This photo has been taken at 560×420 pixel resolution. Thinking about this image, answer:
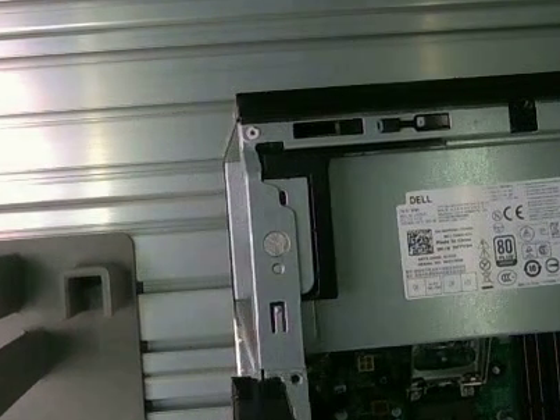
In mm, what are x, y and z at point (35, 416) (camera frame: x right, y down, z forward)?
(-161, 137, 350)

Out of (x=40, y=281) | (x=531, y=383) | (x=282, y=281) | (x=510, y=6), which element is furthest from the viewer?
(x=510, y=6)

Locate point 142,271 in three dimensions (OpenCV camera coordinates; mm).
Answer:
(-93, 42, 366)

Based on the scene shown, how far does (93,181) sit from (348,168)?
20.8cm

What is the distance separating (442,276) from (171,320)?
8.00 inches

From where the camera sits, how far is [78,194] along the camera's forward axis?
36.1cm

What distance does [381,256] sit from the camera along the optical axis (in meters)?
0.223

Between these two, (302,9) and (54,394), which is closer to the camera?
(54,394)

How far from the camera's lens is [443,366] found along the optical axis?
367 mm

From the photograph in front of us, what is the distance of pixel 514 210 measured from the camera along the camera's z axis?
23.1cm

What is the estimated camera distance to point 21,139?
35.6 cm

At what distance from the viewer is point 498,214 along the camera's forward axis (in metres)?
0.230

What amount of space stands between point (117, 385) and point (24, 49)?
0.237m

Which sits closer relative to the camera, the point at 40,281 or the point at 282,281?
the point at 282,281

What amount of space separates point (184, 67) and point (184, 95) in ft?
0.063

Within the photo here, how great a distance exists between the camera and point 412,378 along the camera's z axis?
367mm

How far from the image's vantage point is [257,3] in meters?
0.378

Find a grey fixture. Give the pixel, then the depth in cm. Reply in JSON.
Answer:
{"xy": [11, 387], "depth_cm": 28.7}
